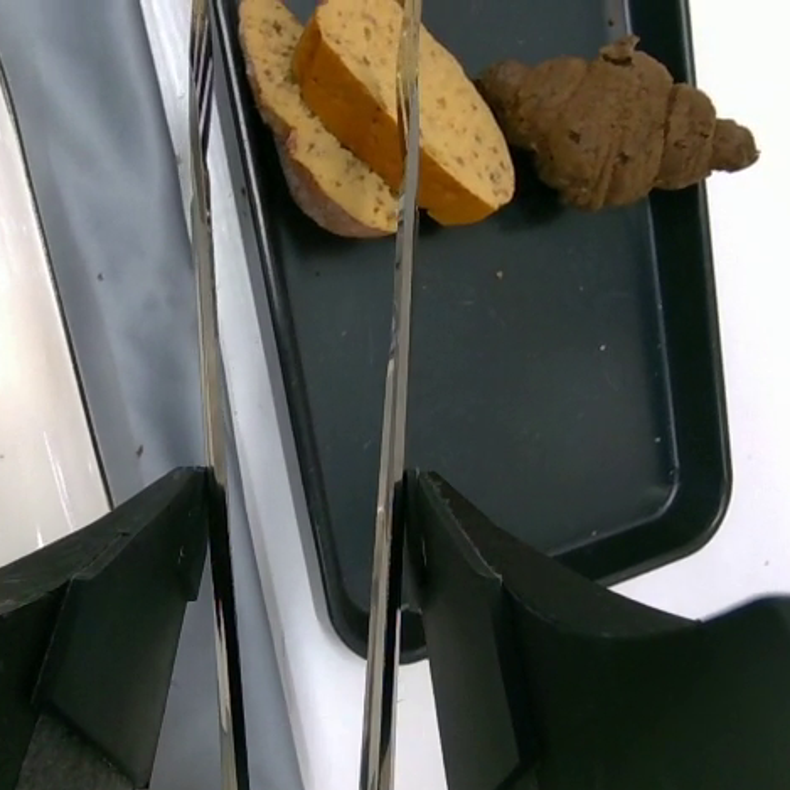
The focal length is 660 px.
Input: To push the black tray near (568,391) off the farther of the photo's left and right edges, which side of it do I poke, left or right?
(A) right (B) left
Output: (A) right
Input: With the gripper at the image centre, which of its sides is less likely to bump the black tray near (568,391), left or right?
(A) left (B) right
Output: (A) left
